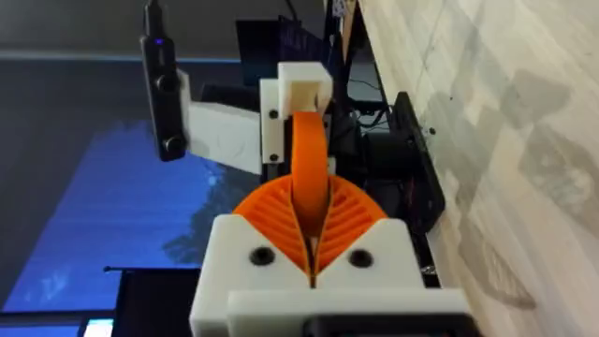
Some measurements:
Prompt: Give the 3D distance separating the wedge seen at (309, 160) and the surface at (21, 285).
Response: 2.680 m.

Prompt: In this picture, how far from the camera is the surface at (481, 112)?
Response: 0.312 m.

Prompt: Looking at this photo, what's the depth of the wedge seen at (309, 160)?
Response: 0.176 m.

Prompt: I'd like to know the distance between the surface at (555, 51) and the surface at (24, 64).
Response: 4.141 m.

Prompt: Can you tell if the surface at (24, 64) is closer to the camera than the surface at (304, 167)? True or false?
Response: False.

Prompt: Given the surface at (12, 185) and the surface at (288, 140), return the one farther from the camera.
Response: The surface at (12, 185).

Prompt: Find out if the surface at (21, 285) is farther than 5 m from the camera
True or false?
Response: False.

